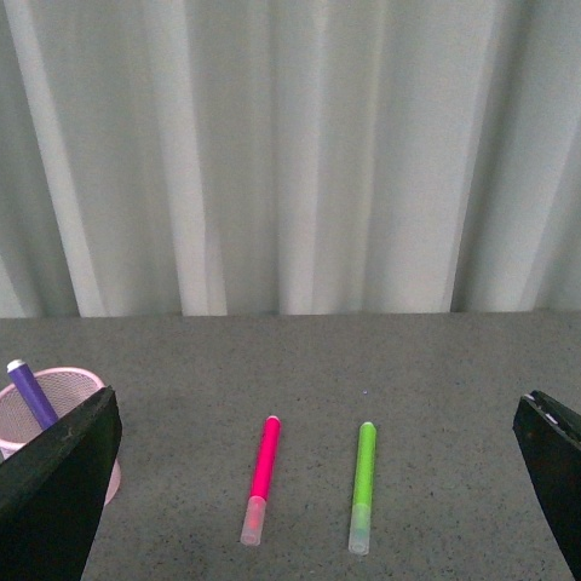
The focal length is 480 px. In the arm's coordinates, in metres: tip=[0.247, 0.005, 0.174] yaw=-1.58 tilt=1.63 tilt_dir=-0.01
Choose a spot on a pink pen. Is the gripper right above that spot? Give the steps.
Pink pen: at (265, 459)
Where the gripper would land: below the image
Offset right in the image ≈ -0.021 m
Offset up in the image ≈ 0.243 m
Image right, in the arm's axes = (cos(yaw), sin(yaw)) = (cos(-1.58), sin(-1.58)) = (-0.009, -1.000)
Image up, in the arm's axes = (-sin(yaw), cos(yaw)) = (1.000, -0.009)
Move = offset right × image right + offset up × image up = -0.021 × (-0.009, -1.000) + 0.243 × (1.000, -0.009) = (0.243, 0.019) m
Goal = tip + move = (0.247, 0.005) + (0.243, 0.019) = (0.490, 0.024) m
Distance to move = √(0.243² + 0.019²) = 0.244 m
Lined up (within 0.02 m)? 0.244 ≥ 0.02, so no
